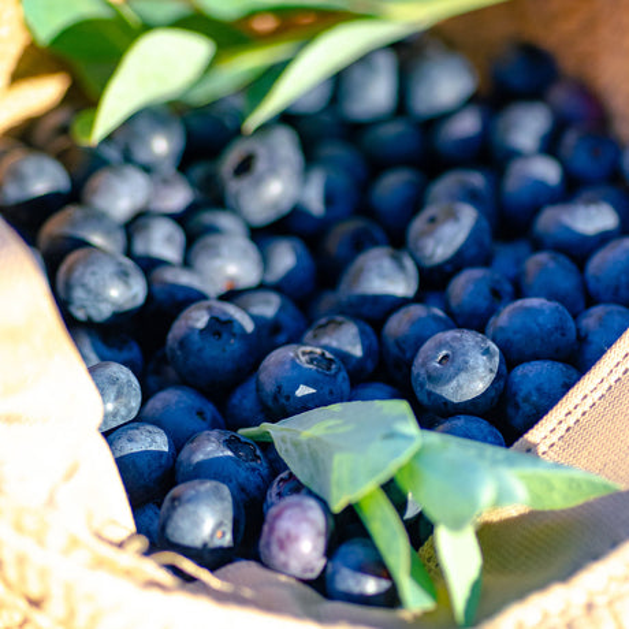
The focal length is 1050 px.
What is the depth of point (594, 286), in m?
0.160
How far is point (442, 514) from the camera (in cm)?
11.4
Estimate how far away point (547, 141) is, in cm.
19.7
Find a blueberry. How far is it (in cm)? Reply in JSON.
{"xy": [263, 174], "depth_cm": 18.0}
